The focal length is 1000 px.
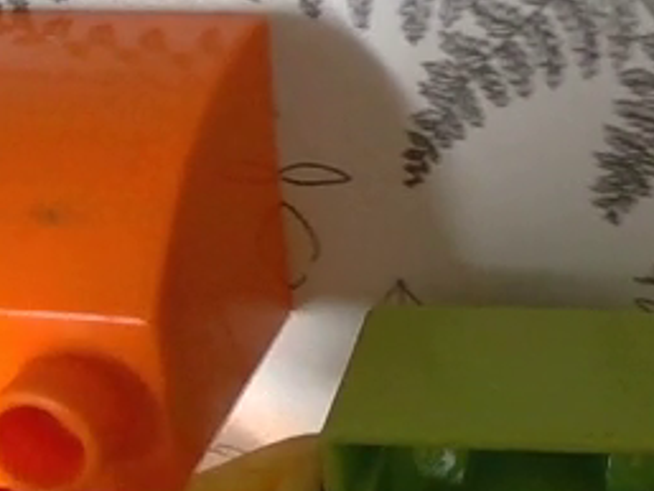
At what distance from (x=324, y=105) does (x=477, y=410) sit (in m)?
0.032

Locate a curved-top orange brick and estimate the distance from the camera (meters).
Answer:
(36, 260), 0.079 meters

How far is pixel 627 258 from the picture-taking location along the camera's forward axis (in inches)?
3.70

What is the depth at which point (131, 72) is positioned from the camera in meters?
0.088

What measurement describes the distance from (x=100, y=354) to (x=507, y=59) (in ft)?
0.137

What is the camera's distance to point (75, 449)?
0.260 feet

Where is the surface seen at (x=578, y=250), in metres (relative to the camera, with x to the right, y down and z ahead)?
(0.024, 0.001, 0.095)

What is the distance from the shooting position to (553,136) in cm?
9.1

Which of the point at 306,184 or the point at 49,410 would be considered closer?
the point at 49,410

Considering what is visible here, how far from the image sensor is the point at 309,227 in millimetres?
101

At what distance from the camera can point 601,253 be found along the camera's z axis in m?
0.094

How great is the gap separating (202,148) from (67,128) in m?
0.012

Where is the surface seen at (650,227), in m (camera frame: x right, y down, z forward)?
(0.031, -0.001, 0.092)

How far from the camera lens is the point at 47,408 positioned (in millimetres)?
76

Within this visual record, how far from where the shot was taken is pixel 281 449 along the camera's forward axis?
91mm

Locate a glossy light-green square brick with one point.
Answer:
[528, 451]
